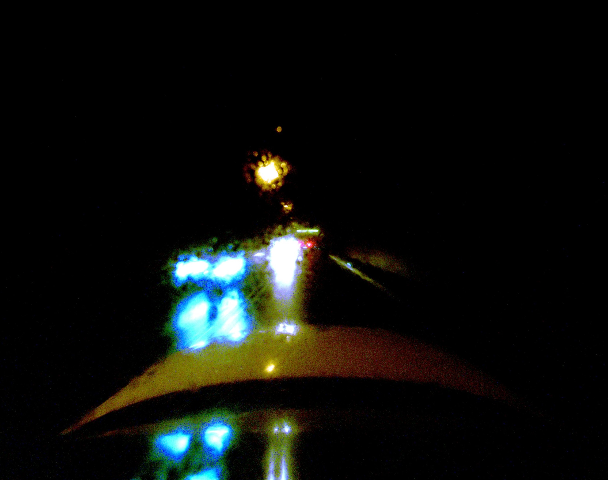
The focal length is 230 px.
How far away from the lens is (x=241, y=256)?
10.0m

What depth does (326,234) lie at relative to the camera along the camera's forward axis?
3036 inches

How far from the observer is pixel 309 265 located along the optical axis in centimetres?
7701

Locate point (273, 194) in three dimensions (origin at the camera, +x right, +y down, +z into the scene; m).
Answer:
(-2.67, -3.34, 17.41)

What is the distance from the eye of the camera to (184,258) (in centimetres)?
1234

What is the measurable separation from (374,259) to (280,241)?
24.5 metres

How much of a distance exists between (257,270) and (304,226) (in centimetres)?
6712

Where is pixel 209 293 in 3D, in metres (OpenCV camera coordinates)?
(-4.07, 2.22, 9.32)

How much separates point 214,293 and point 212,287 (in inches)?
8.9

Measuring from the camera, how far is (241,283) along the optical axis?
32.1 feet

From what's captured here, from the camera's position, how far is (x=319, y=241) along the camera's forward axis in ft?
253

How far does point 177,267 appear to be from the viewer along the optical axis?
11538 millimetres

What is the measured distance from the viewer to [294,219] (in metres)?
76.7

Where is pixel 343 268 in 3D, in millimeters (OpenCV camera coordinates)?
(1925, 1573, 12271)

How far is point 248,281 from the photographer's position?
9942 mm

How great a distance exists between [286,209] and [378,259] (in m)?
15.1
